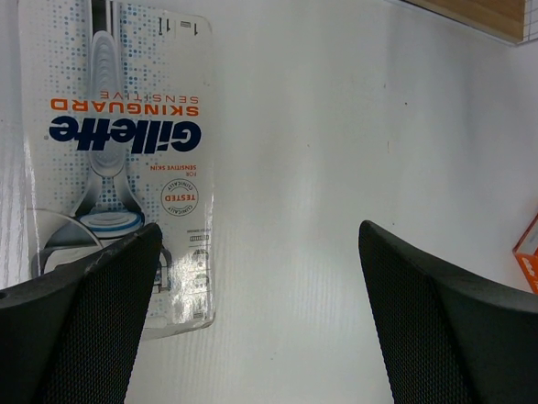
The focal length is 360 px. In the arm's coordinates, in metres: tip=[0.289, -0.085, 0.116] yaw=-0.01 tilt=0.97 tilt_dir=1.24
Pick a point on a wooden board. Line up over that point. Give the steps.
Wooden board: at (496, 13)
Going straight down, the gripper lands at: (198, 217)
Gap right in the picture ≈ 0.314 m
Gap up in the picture ≈ 0.199 m
Picture right, in the arm's axes = (cos(yaw), sin(yaw)) = (cos(-0.01), sin(-0.01)) = (1.000, -0.010)
Picture up, in the arm's axes = (-sin(yaw), cos(yaw)) = (0.010, 1.000)
Move = gap right * picture right + gap up * picture up = 0.314 * (1.000, -0.010) + 0.199 * (0.010, 1.000) = (0.316, 0.196) m
Target = tip + move = (0.289, -0.085) + (0.316, 0.196) = (0.605, 0.111) m
Distance to move = sqrt(0.316^2 + 0.196^2) = 0.372 m
Lined up to begin with (within 0.02 m)? 0.372 >= 0.02, so no
